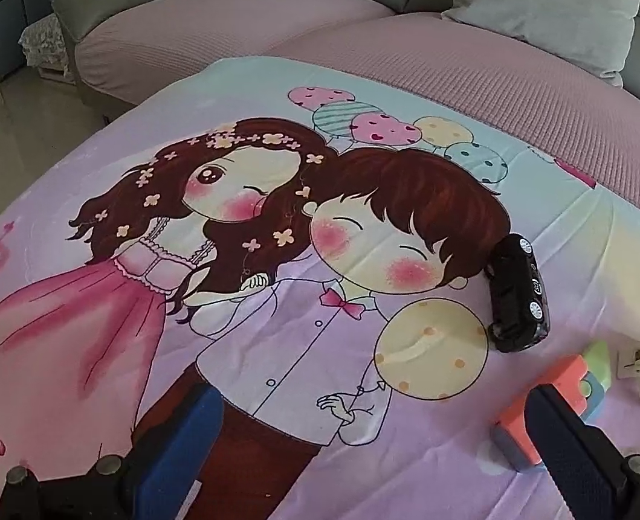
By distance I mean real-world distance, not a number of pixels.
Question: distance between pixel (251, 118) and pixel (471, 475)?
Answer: 31.9 cm

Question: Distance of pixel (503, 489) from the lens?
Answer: 14.2 cm

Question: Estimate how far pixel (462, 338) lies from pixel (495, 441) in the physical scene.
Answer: 6.2 cm

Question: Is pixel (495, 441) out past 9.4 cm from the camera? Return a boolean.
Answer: true

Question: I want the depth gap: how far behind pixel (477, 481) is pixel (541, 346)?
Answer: 4.3 cm

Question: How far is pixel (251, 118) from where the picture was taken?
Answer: 31.8 cm

